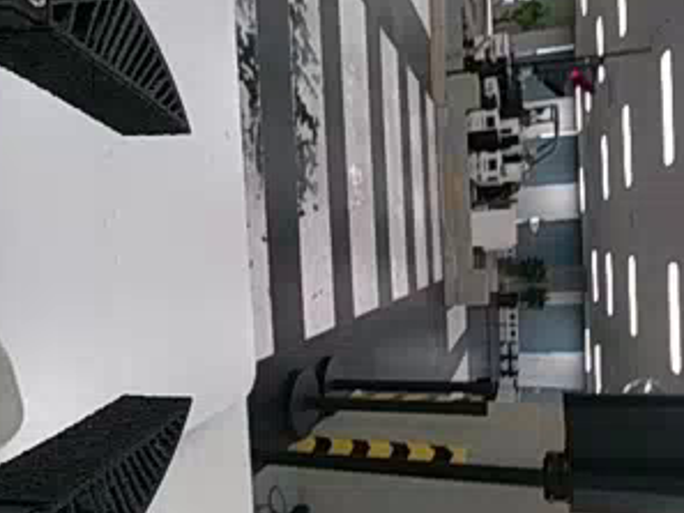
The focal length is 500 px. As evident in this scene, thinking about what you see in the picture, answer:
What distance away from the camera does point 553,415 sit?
8.387 ft

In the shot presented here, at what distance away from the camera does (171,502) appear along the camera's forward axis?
53.0cm

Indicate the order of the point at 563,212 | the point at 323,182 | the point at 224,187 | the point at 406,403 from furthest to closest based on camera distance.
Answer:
the point at 563,212 → the point at 323,182 → the point at 406,403 → the point at 224,187

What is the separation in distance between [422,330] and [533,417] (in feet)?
8.326

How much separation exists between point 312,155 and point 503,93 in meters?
7.658

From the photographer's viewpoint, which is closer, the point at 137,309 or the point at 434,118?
the point at 137,309

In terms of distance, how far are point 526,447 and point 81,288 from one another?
87.31 inches

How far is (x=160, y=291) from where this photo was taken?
49.1cm

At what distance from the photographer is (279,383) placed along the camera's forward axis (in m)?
2.254

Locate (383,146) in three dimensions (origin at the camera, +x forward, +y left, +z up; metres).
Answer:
(3.985, -0.335, 0.880)

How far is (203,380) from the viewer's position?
0.543m

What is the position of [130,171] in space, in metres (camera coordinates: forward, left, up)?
(0.460, 0.190, 0.076)

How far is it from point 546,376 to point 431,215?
9680 mm

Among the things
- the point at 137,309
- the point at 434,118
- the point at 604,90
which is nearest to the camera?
the point at 137,309

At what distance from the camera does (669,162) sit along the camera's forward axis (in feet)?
18.148

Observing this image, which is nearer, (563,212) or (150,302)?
(150,302)

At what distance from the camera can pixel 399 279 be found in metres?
4.280

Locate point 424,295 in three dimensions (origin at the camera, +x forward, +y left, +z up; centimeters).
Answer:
(531.4, -89.2, -42.0)

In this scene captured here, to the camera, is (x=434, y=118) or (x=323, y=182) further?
(x=434, y=118)

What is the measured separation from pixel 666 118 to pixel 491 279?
3577 millimetres

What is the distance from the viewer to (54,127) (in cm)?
39.1

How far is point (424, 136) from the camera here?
5.648 m

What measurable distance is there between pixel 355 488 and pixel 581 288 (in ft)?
41.327
